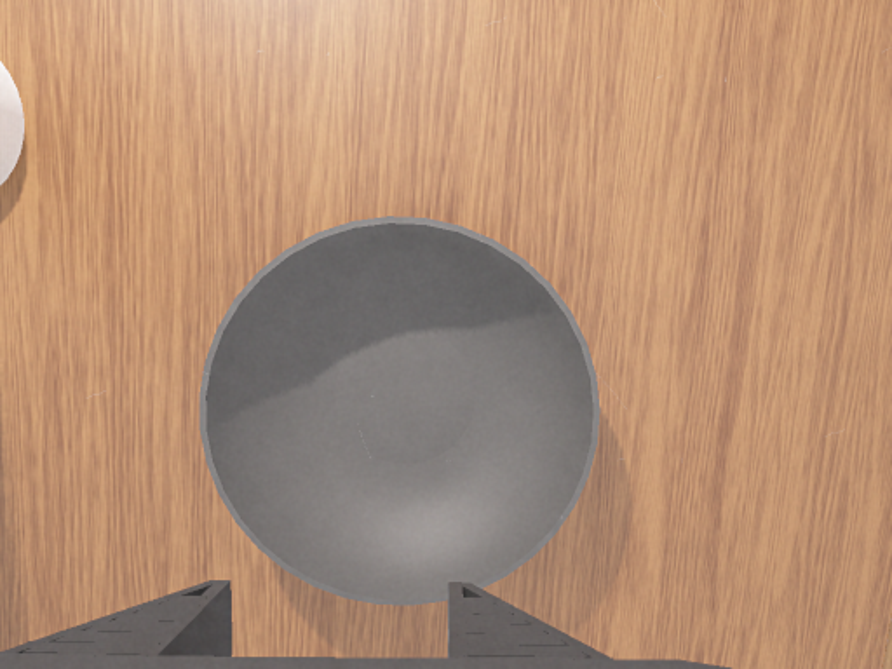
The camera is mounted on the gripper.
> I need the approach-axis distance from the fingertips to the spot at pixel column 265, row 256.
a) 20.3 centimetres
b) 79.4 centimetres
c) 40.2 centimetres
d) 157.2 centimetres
a) 20.3 centimetres
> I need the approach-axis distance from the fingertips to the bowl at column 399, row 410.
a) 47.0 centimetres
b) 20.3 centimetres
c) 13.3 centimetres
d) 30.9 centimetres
b) 20.3 centimetres
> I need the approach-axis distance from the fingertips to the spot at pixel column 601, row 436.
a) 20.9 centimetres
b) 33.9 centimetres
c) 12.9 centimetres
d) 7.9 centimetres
a) 20.9 centimetres
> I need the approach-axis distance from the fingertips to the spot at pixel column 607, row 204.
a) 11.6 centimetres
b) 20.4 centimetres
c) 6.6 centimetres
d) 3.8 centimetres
b) 20.4 centimetres
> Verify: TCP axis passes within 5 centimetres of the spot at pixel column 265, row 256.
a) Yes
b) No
b) No
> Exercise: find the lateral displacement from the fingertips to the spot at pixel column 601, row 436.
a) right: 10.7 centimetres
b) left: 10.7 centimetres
a) right: 10.7 centimetres
